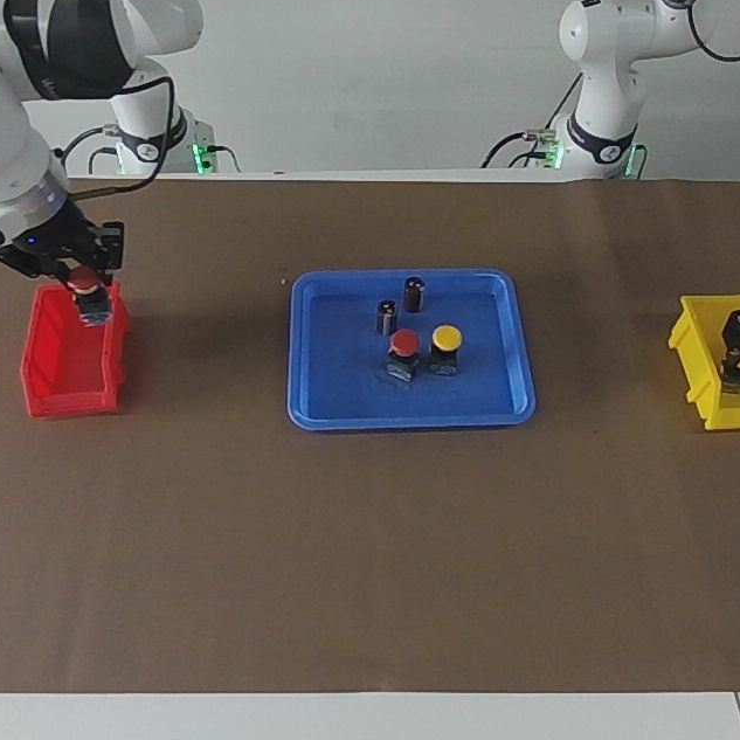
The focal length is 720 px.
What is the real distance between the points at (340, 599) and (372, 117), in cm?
138.9
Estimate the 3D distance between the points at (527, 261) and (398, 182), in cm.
26.9
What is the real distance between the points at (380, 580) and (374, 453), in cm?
16.3
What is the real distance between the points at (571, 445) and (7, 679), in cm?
72.3
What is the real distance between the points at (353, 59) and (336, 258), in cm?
82.6
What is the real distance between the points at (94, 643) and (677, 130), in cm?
188.0
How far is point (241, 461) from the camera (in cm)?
94.0
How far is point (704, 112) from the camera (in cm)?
193.9
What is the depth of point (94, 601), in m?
0.834
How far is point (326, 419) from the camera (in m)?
0.947
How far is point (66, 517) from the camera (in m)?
0.890
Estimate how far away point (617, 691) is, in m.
0.787
